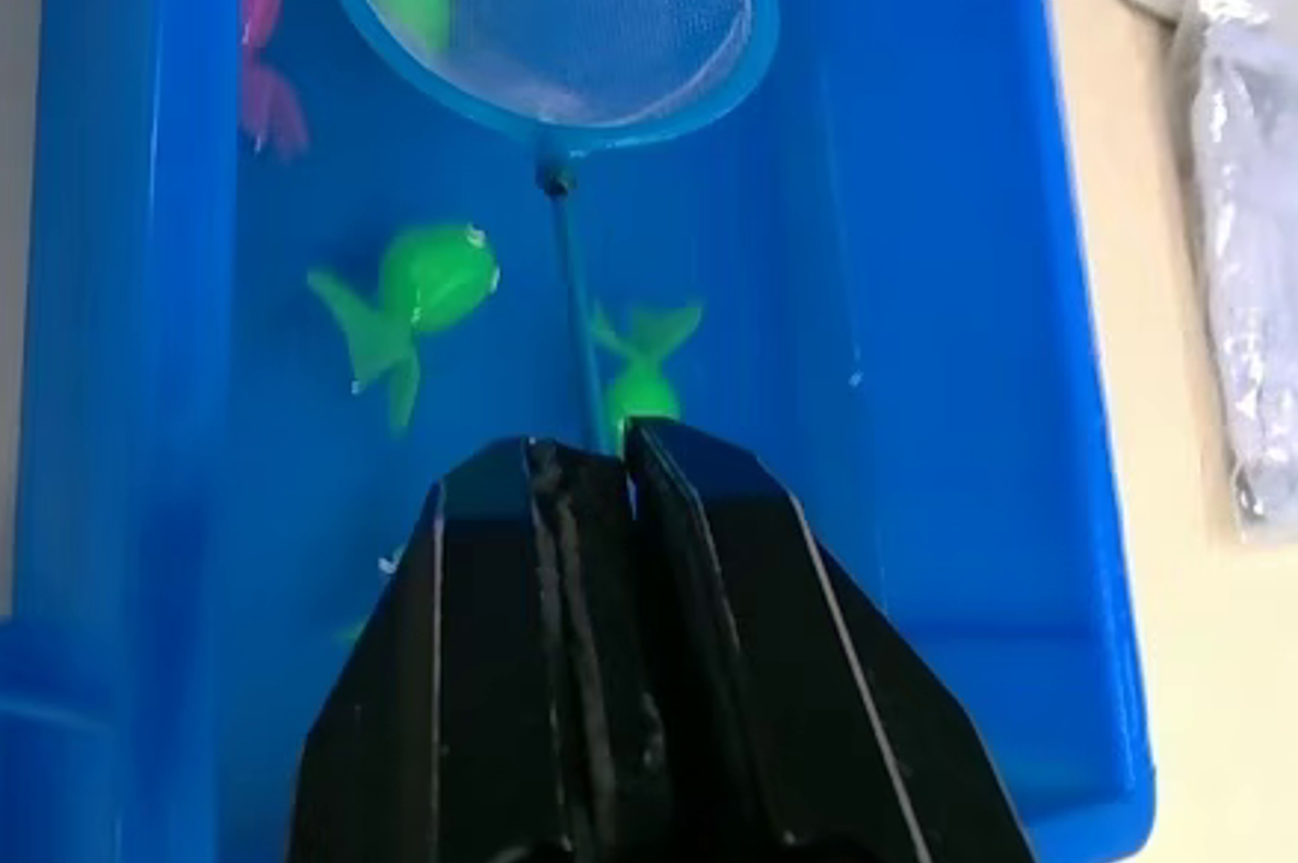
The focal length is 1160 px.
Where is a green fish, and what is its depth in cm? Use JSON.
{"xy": [439, 276], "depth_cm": 20.5}
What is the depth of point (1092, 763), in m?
0.230
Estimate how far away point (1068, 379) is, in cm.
23.8
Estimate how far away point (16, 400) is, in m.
0.186
